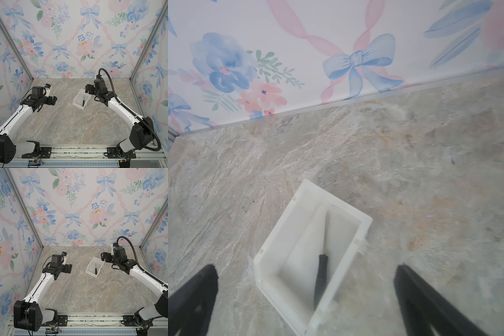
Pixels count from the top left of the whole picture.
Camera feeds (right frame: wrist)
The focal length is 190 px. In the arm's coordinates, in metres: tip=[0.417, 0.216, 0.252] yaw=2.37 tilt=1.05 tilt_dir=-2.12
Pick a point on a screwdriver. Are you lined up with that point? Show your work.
Screwdriver: at (320, 276)
Going straight down, the gripper lands at: (371, 285)
Gap right in the image ≈ -0.076 m
Gap up in the image ≈ 0.012 m
Image right, in the arm's axes = (cos(yaw), sin(yaw)) = (cos(2.37), sin(2.37)) = (-0.717, 0.697)
Image up, in the arm's axes = (-sin(yaw), cos(yaw)) = (-0.697, -0.717)
Move = gap right * image right + gap up * image up = -0.076 * (-0.717, 0.697) + 0.012 * (-0.697, -0.717) = (0.046, -0.062) m
Target = tip + move = (0.417, 0.216) + (0.046, -0.062) = (0.463, 0.154) m
Length of the move = sqrt(0.046^2 + (-0.062)^2) = 0.077 m
Lined up (within 0.02 m)? 0.077 >= 0.02, so no
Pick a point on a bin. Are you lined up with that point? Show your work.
Bin: at (281, 232)
Going straight down, the gripper lands at: (371, 285)
Gap right in the image ≈ -0.121 m
Gap up in the image ≈ 0.067 m
Image right, in the arm's axes = (cos(yaw), sin(yaw)) = (cos(2.37), sin(2.37)) = (-0.717, 0.697)
Image up, in the arm's axes = (-sin(yaw), cos(yaw)) = (-0.697, -0.717)
Move = gap right * image right + gap up * image up = -0.121 * (-0.717, 0.697) + 0.067 * (-0.697, -0.717) = (0.040, -0.132) m
Target = tip + move = (0.417, 0.216) + (0.040, -0.132) = (0.457, 0.084) m
Length of the move = sqrt(0.040^2 + (-0.132)^2) = 0.138 m
Lined up (within 0.02 m)? 0.138 >= 0.02, so no
